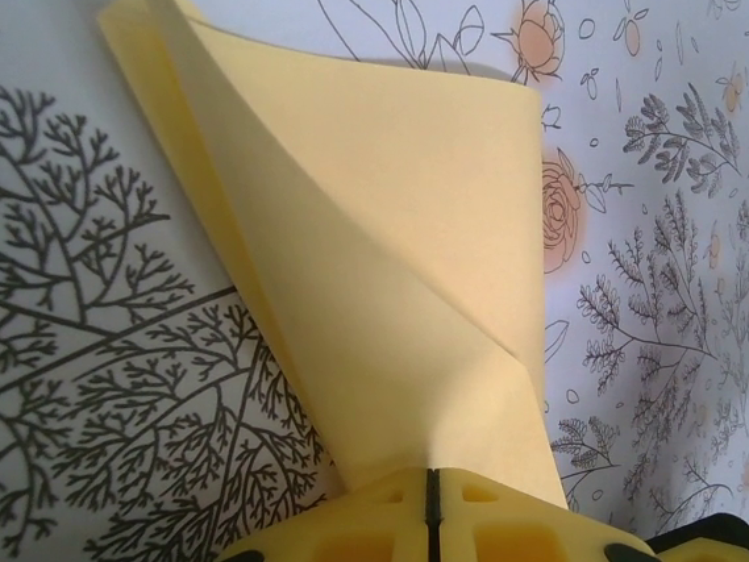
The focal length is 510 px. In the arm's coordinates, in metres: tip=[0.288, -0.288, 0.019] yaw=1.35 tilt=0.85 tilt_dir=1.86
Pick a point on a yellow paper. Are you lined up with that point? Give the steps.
Yellow paper: pixel (363, 195)
Spot straight below the gripper: (413, 484)
Error right in the picture ≈ -0.013 m
Error up in the picture ≈ 0.052 m
Picture right, in the arm's axes = (cos(yaw), sin(yaw)) = (cos(1.35), sin(1.35)) = (0.219, 0.976)
Picture up, in the arm's axes = (-sin(yaw), cos(yaw)) = (-0.976, 0.219)
Move = error right · picture right + error up · picture up = -0.013 · (0.219, 0.976) + 0.052 · (-0.976, 0.219) = (-0.054, -0.001) m
Target = tip + move = (0.288, -0.288) + (-0.054, -0.001) = (0.234, -0.289) m
Distance to move = √((-0.054)² + (-0.001)²) = 0.054 m
Lined up (within 0.02 m)? 0.054 ≥ 0.02, so no
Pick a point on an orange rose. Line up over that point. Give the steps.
Orange rose: pixel (560, 182)
Spot straight below the gripper: (413, 484)
Error right in the picture ≈ 0.048 m
Error up in the picture ≈ 0.061 m
Picture right, in the arm's axes = (cos(yaw), sin(yaw)) = (cos(1.35), sin(1.35)) = (0.219, 0.976)
Picture up, in the arm's axes = (-sin(yaw), cos(yaw)) = (-0.976, 0.219)
Move = error right · picture right + error up · picture up = 0.048 · (0.219, 0.976) + 0.061 · (-0.976, 0.219) = (-0.049, 0.060) m
Target = tip + move = (0.288, -0.288) + (-0.049, 0.060) = (0.239, -0.228) m
Distance to move = √((-0.049)² + 0.060²) = 0.077 m
Already lined up (within 0.02 m)? 0.077 ≥ 0.02, so no
